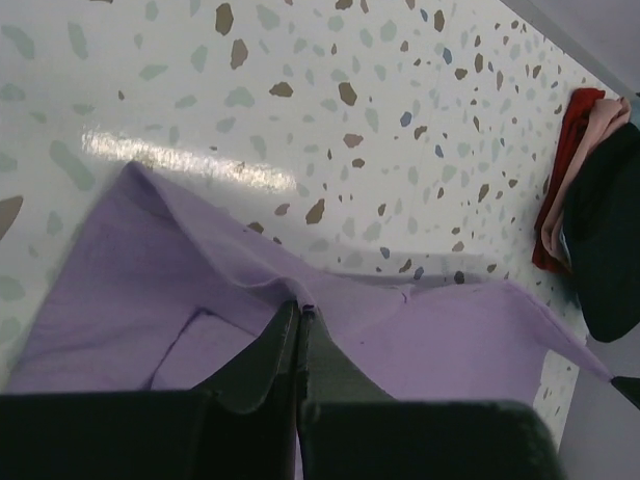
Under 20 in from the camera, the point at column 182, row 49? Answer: Yes
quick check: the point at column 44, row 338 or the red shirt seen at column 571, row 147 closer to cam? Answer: The point at column 44, row 338 is nearer the lens.
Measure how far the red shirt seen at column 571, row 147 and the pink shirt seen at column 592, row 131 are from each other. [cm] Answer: ~2.8 cm
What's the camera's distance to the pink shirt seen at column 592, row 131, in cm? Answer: 51.0 cm from the camera.
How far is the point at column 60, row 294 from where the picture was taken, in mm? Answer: Maybe 244 mm.
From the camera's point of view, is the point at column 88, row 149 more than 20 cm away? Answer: Yes
